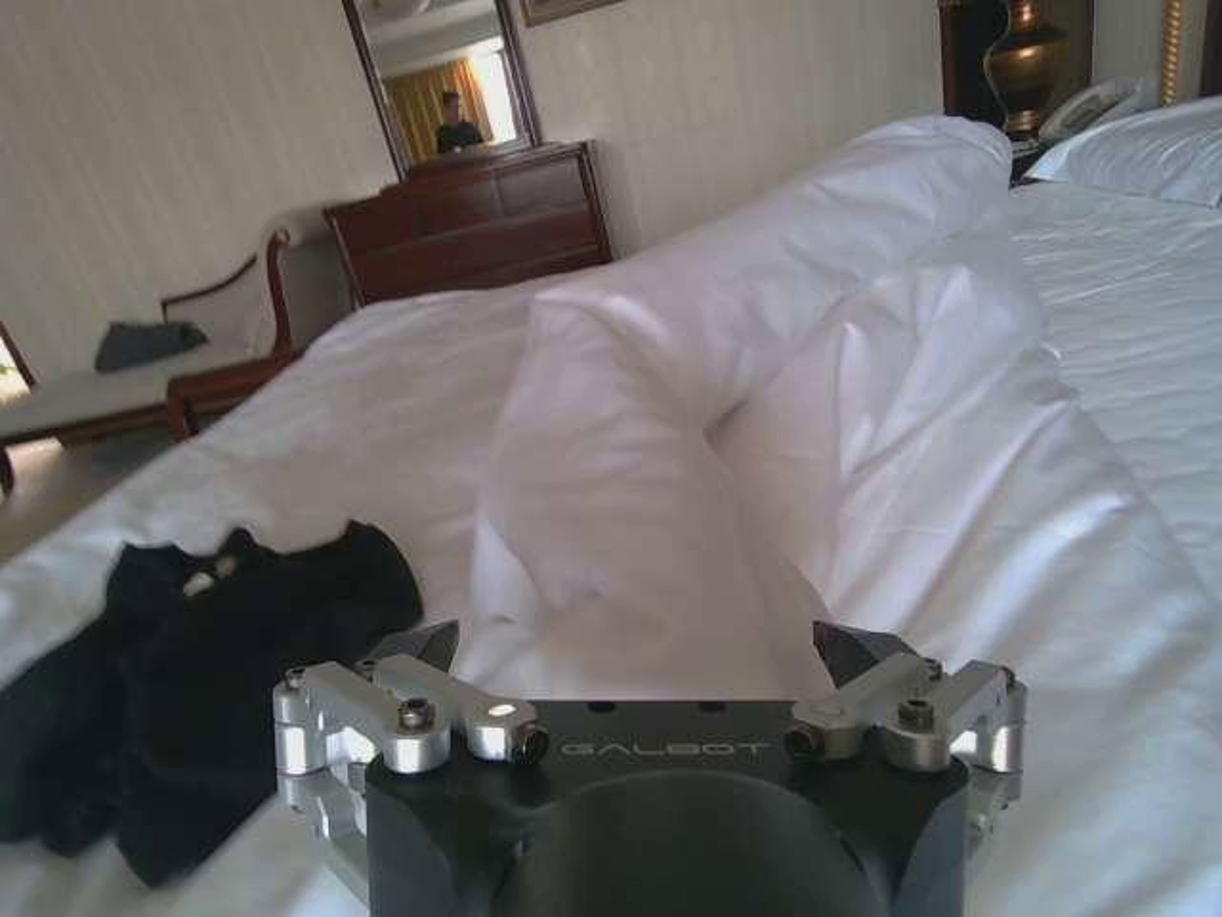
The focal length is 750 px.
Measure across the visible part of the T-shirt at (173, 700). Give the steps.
Physical size: about 28.4 cm
Opposite edges: (46, 845), (304, 551)
Size in pixels = sqrt((304 - 46)^2 + (845 - 551)^2) = 391 px
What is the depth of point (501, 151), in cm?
347.7
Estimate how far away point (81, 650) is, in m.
0.481
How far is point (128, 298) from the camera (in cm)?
388.1
